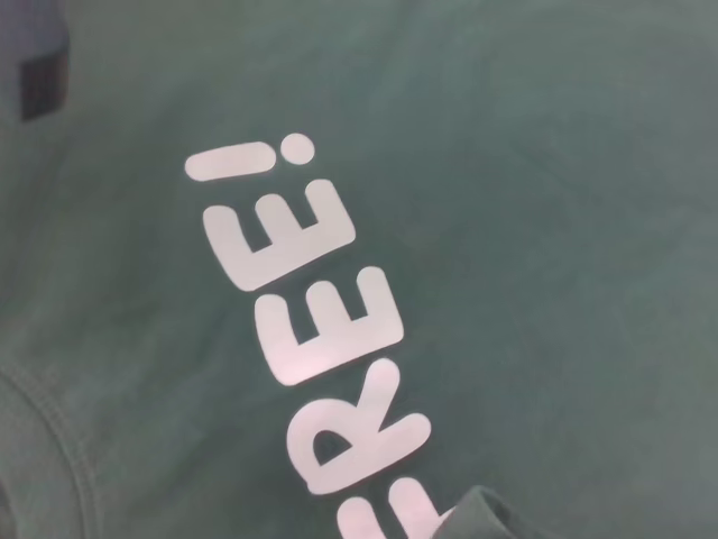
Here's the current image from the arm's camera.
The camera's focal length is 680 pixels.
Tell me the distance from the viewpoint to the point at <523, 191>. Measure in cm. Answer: Roughly 29.6 cm from the viewpoint.
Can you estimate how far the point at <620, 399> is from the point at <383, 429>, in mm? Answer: About 99 mm apart.
